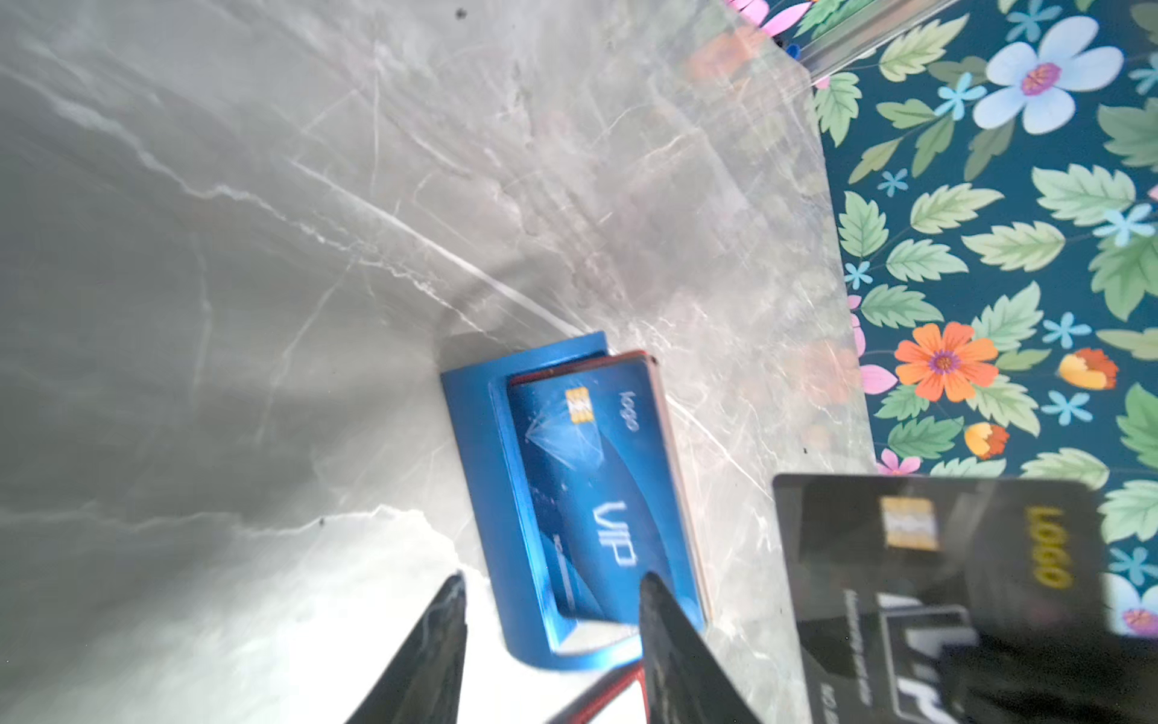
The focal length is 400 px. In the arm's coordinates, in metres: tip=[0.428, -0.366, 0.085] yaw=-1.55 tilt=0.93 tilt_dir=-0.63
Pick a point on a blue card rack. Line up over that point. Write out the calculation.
Blue card rack: pixel (537, 629)
Spot straight below the gripper: (450, 548)
Offset right in the image: about 0.024 m
Offset up in the image: about -0.026 m
Image right, in the arm's axes = (cos(yaw), sin(yaw)) = (cos(-1.55), sin(-1.55)) = (0.021, -1.000)
Image up, in the arm's axes = (-sin(yaw), cos(yaw)) = (1.000, 0.021)
Move = offset right * image right + offset up * image up = 0.024 * (0.021, -1.000) + (-0.026) * (1.000, 0.021) = (-0.025, -0.025) m
Target = tip + move = (0.428, -0.366) + (-0.025, -0.025) = (0.403, -0.391) m
Length of the move = sqrt((-0.025)^2 + (-0.025)^2) = 0.035 m
Lined up before the move (within 0.02 m)? 0.035 >= 0.02, so no
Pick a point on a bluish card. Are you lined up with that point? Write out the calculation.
Bluish card: pixel (588, 413)
Spot straight below the gripper: (450, 548)
Offset right in the image: about 0.022 m
Offset up in the image: about 0.042 m
Image right, in the arm's axes = (cos(yaw), sin(yaw)) = (cos(-1.55), sin(-1.55)) = (0.021, -1.000)
Image up, in the arm's axes = (-sin(yaw), cos(yaw)) = (1.000, 0.021)
Move = offset right * image right + offset up * image up = 0.022 * (0.021, -1.000) + 0.042 * (1.000, 0.021) = (0.042, -0.021) m
Target = tip + move = (0.428, -0.366) + (0.042, -0.021) = (0.470, -0.387) m
Length of the move = sqrt(0.042^2 + (-0.021)^2) = 0.047 m
Lined up (within 0.02 m)? 0.047 >= 0.02, so no
